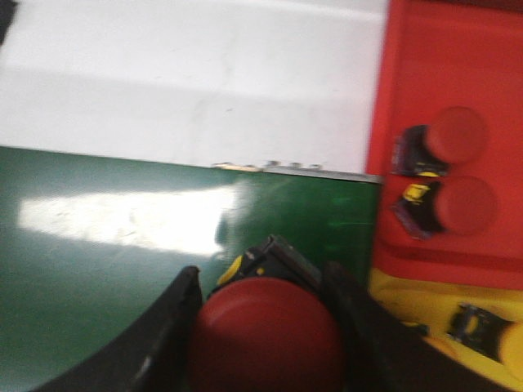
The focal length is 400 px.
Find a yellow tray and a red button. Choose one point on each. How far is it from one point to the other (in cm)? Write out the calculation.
Yellow tray: at (409, 306), depth ≈ 31.1 cm
Red button: at (265, 335), depth ≈ 8.5 cm
Gap across the image ≈ 12.9 cm
Depth gap = 31.1 - 8.5 = 22.6 cm
Distance = sqrt(gap across the image^2 + depth gap^2) = sqrt(12.9^2 + 22.6^2) = 26.0 cm
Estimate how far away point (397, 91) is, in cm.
33.2
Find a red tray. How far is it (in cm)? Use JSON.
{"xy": [441, 49], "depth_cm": 33.9}
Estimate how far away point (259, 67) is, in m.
0.34
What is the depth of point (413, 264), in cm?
28.5
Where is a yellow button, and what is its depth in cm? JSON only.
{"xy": [482, 331], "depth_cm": 27.4}
